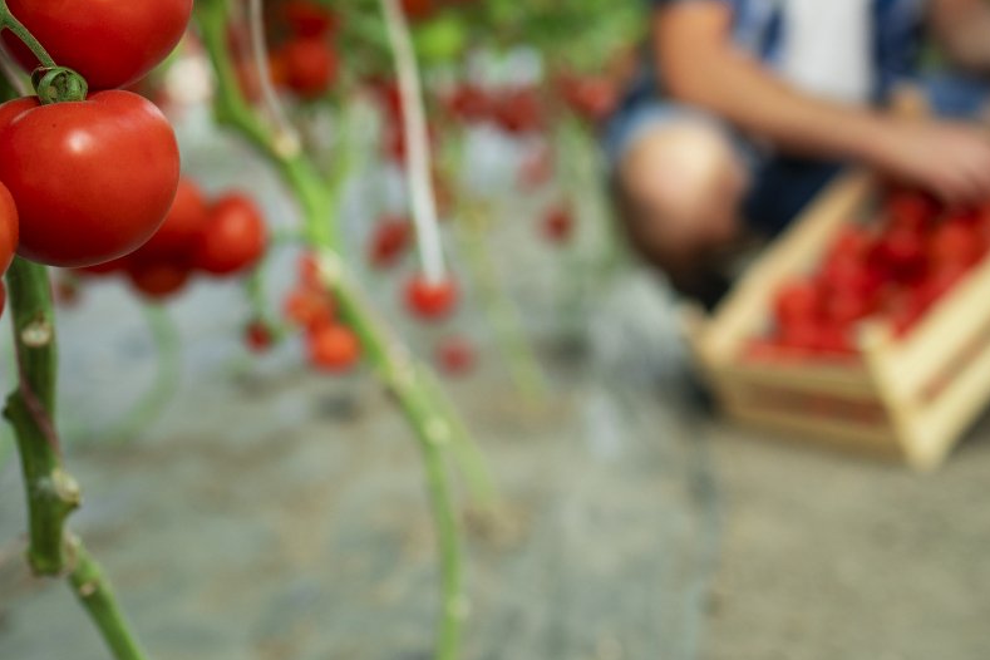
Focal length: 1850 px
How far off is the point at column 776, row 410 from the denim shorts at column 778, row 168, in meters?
Around 0.50m.
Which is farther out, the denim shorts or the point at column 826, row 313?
The denim shorts.
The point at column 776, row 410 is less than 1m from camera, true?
No.
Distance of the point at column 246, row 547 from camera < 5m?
Yes.
